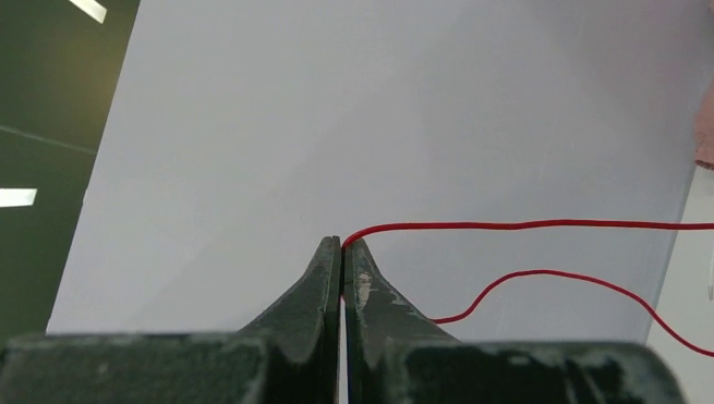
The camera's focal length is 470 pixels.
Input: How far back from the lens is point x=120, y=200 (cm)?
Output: about 71.8 centimeters
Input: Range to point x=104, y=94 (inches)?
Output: about 104.9 inches
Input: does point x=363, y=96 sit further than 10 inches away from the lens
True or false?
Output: true
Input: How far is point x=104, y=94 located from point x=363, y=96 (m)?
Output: about 2.464 meters
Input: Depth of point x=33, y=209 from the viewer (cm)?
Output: about 232.9 centimeters
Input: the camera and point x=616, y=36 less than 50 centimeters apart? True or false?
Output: false
